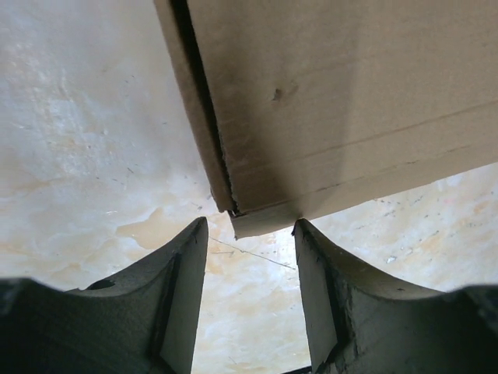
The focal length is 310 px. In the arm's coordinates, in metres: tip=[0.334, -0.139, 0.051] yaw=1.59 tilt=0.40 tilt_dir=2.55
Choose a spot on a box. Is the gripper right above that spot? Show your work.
Box: at (327, 105)
Spot straight below the gripper: (240, 187)
Gap right in the image ≈ 0.018 m
Gap up in the image ≈ 0.066 m
Image right, in the arm's axes = (cos(yaw), sin(yaw)) = (cos(1.59), sin(1.59)) = (-0.019, 1.000)
Image up, in the arm's axes = (-sin(yaw), cos(yaw)) = (-1.000, -0.019)
Move = gap right * image right + gap up * image up = 0.018 * (-0.019, 1.000) + 0.066 * (-1.000, -0.019) = (-0.066, 0.017) m
New position = tip + move = (0.334, -0.139) + (-0.066, 0.017) = (0.268, -0.122) m
Length of the move = sqrt((-0.066)^2 + 0.017^2) = 0.068 m
Lined up (within 0.02 m)? 0.068 >= 0.02, so no
